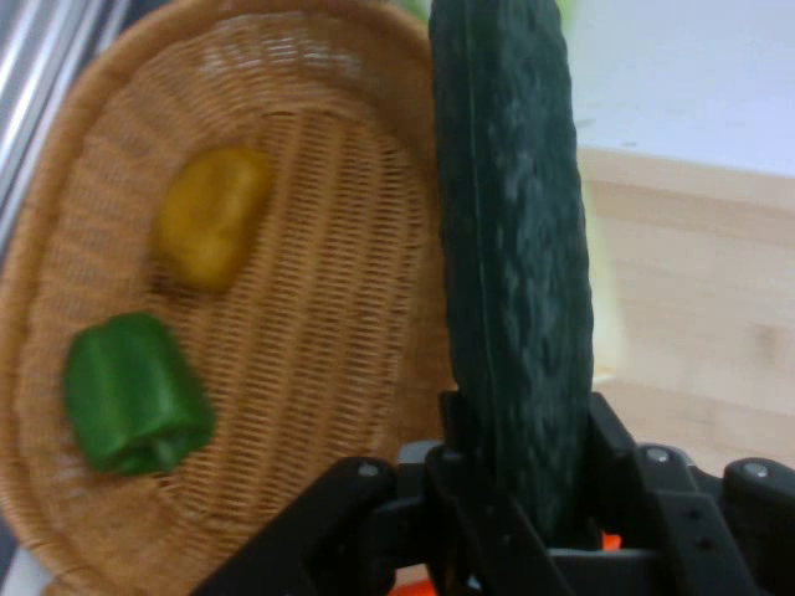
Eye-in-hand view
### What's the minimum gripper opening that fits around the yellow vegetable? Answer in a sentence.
The width across the yellow vegetable works out to 55 mm.

